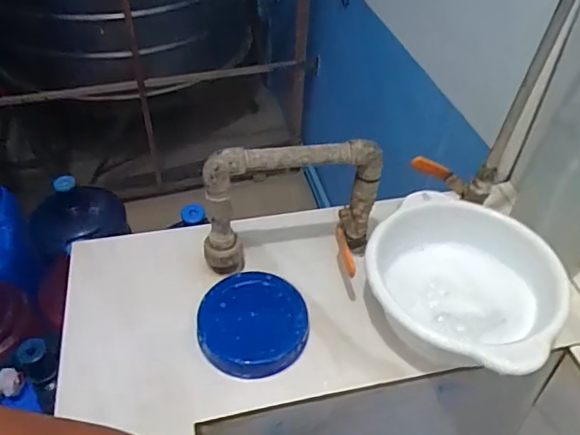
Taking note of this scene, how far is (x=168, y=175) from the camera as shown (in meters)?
2.085

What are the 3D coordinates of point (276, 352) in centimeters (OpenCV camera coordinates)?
(-1.4, 13.7, 52.3)

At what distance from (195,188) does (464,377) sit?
1608 millimetres

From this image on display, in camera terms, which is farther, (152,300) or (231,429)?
(152,300)

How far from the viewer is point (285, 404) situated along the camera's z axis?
51.7cm

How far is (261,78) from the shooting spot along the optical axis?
1.868m

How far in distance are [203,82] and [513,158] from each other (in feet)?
4.398

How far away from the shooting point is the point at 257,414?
0.512 meters

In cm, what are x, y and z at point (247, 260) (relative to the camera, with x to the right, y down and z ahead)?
(-5.6, 5.6, 67.2)

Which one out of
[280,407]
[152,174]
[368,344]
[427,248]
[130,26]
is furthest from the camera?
[152,174]

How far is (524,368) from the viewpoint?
18.17 inches

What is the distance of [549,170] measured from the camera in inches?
23.07

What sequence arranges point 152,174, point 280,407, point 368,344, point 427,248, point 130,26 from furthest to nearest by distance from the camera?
point 152,174 > point 130,26 > point 427,248 > point 368,344 > point 280,407

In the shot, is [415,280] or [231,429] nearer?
[231,429]

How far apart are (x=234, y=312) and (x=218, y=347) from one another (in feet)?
0.146

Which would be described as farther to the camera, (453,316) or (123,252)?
(123,252)

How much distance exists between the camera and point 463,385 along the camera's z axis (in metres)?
0.564

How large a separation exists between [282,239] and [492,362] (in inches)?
12.07

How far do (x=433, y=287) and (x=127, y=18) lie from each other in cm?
137.8

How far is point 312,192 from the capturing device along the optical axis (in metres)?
1.072

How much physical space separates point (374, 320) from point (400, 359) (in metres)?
0.057

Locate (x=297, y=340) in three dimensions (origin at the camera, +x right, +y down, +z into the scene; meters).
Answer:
(0.007, 0.130, 0.542)

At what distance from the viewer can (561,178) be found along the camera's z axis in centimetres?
56.6
